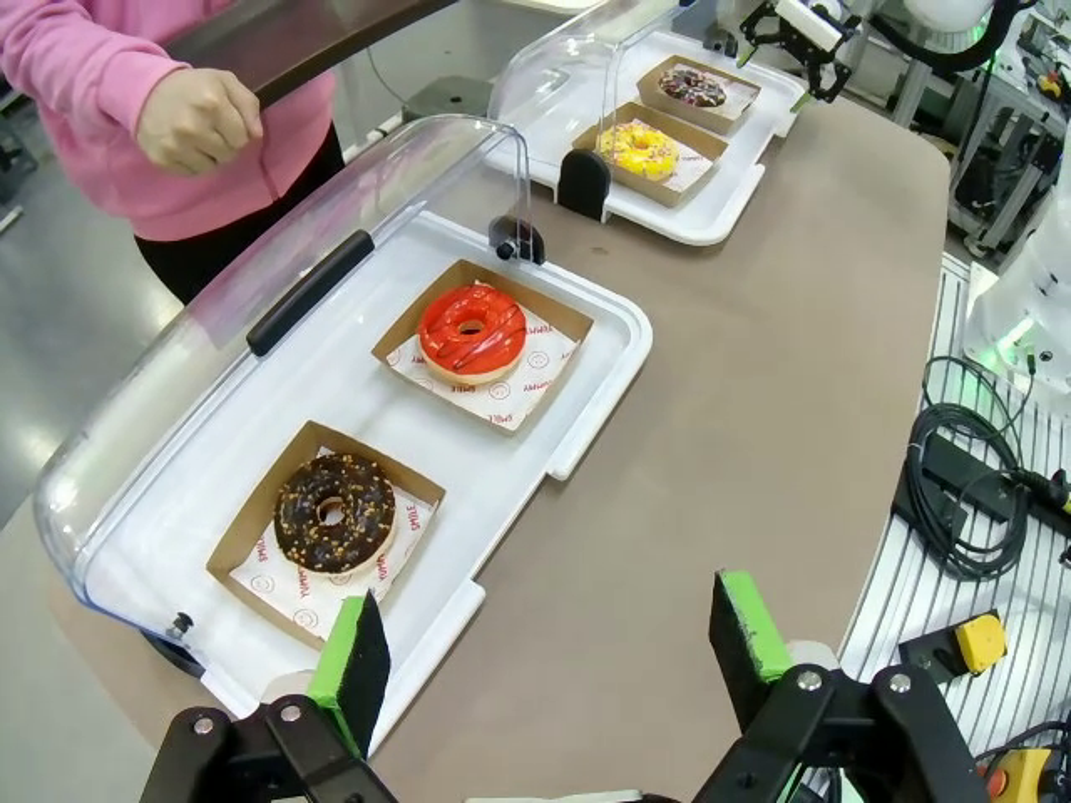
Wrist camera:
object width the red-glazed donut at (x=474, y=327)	8.9 cm
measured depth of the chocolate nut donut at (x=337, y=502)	41.8 cm
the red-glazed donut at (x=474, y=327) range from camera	50.4 cm
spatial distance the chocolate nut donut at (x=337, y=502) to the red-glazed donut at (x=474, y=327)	18.5 cm
